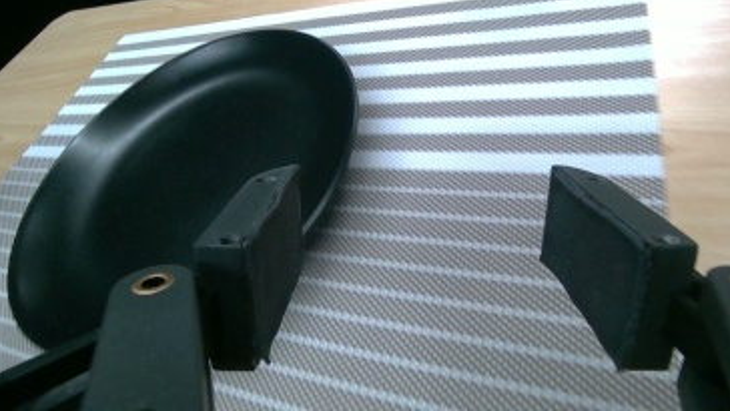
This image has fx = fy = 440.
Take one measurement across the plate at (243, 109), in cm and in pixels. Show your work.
Real span ≈ 20.8 cm
Edge pixels: (12, 249), (353, 93)
Span in pixels = √((353 - 12)² + (249 - 93)²) = 375 px
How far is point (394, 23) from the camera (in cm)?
29.8
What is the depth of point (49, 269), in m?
0.23
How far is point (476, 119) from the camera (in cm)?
22.4
